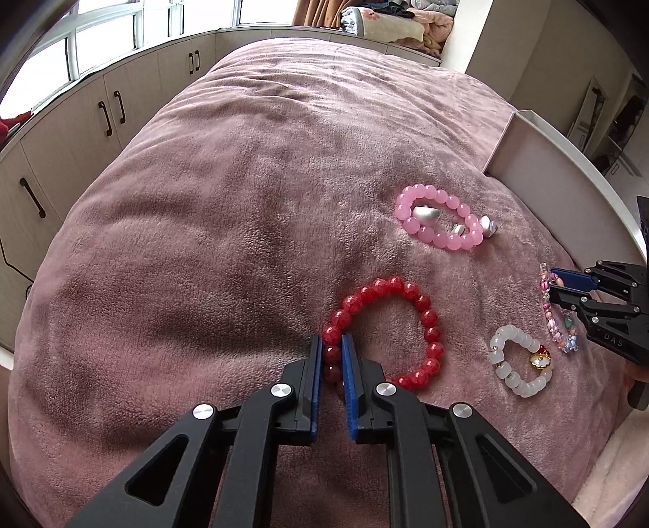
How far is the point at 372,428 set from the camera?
0.07 m

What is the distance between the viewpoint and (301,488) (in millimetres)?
80

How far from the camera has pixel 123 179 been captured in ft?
0.43

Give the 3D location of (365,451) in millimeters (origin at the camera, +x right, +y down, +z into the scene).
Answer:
(17, 77, 92)

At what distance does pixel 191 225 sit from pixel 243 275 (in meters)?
0.05

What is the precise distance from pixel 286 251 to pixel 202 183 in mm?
77

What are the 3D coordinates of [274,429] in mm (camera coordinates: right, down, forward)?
(-16, 45, 64)

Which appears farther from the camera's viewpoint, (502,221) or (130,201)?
(502,221)

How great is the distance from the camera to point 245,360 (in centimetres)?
9.9

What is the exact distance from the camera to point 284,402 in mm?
73

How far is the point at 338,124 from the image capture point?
20.3 cm

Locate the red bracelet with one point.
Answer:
(424, 321)

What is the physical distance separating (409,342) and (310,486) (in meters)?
0.09

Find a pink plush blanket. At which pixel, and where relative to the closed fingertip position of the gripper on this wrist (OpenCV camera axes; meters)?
(243, 243), offset (-0.043, -0.054, -0.006)

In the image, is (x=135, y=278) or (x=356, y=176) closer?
(x=135, y=278)

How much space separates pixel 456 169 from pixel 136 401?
11.91 inches

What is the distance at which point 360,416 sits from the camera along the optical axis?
0.07m

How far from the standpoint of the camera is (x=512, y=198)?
0.22m

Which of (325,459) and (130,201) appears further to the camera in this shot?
(130,201)
